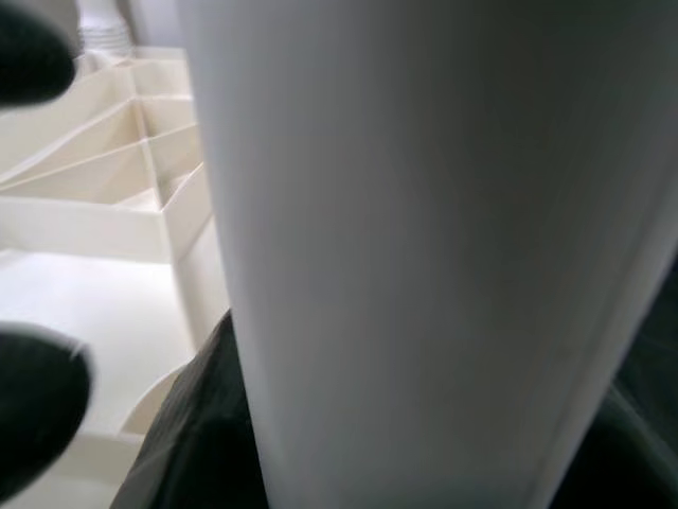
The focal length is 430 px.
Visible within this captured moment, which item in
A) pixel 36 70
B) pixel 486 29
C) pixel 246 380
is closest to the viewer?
pixel 486 29

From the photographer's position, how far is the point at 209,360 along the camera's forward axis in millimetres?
63

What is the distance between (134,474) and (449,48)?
0.208 ft

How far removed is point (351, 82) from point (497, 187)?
0.02m

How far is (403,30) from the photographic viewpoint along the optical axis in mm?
40

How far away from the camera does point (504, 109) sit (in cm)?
4.1

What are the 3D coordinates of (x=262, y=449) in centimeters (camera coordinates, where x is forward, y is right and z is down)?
(5.9, -1.1, 2.7)

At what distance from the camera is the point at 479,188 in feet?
0.14

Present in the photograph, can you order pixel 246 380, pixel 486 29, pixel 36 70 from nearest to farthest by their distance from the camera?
1. pixel 486 29
2. pixel 246 380
3. pixel 36 70

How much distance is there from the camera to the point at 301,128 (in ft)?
0.15

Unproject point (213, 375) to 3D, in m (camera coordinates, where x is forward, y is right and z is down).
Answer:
(0.060, -0.018, 0.018)

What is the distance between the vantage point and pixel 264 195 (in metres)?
0.05

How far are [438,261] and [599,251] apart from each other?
0.74 inches

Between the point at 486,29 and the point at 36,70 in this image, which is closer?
the point at 486,29

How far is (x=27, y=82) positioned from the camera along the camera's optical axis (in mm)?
94

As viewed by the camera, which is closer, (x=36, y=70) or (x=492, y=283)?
(x=492, y=283)

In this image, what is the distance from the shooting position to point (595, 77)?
0.132 ft

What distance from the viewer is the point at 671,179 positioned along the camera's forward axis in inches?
1.83

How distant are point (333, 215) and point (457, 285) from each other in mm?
16

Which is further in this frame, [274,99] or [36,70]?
[36,70]

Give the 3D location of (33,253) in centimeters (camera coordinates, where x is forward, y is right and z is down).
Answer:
(24.6, -17.7, 0.2)

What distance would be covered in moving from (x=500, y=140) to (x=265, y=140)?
0.03 m
